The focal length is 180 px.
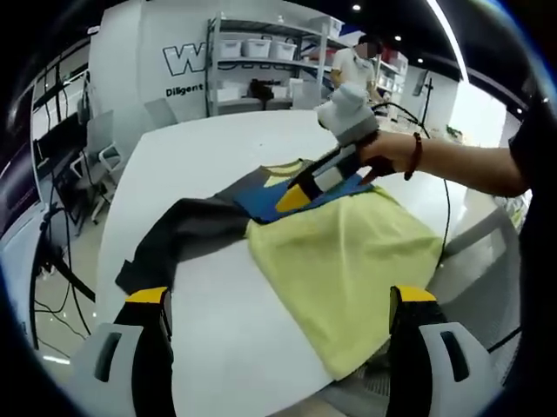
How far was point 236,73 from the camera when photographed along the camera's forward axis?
2087 millimetres

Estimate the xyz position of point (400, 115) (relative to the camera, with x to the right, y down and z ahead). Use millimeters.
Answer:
(1419, -1114, 1679)

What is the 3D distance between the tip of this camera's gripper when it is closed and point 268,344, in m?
0.114

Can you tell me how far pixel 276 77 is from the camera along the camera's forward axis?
2441mm

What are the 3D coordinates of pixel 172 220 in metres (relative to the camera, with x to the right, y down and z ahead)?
(-0.187, 0.020, 0.273)

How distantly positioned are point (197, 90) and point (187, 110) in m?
0.322

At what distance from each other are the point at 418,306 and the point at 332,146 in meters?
0.642

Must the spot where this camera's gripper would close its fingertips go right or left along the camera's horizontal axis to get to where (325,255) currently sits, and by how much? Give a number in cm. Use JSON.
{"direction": "right", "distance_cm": 6.7}

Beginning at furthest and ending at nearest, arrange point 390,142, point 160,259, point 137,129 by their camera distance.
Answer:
point 137,129 > point 160,259 > point 390,142

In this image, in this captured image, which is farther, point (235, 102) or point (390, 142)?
point (235, 102)

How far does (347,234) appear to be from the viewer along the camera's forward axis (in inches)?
11.96

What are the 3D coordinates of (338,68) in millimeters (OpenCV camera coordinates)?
(500, -1269, 1255)

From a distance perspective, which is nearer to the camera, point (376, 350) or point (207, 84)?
point (376, 350)

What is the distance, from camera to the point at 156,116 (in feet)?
4.480

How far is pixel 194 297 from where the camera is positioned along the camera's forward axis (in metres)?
0.202

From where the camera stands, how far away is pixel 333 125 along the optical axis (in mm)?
214

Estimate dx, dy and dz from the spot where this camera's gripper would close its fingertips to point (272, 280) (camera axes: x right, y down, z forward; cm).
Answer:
(-1.1, 4.6, 11.1)

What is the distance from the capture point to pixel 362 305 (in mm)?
206

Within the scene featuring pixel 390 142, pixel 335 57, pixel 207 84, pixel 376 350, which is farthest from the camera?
pixel 207 84

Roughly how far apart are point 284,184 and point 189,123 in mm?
802

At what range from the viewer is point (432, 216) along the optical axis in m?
0.362

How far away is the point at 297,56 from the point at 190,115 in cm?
180.8

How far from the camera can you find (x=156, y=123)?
137.5 cm

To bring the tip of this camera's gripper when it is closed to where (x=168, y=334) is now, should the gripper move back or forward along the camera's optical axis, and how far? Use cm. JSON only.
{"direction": "back", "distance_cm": 6.0}

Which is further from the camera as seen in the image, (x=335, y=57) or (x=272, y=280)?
(x=335, y=57)

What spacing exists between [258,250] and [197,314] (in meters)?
0.130
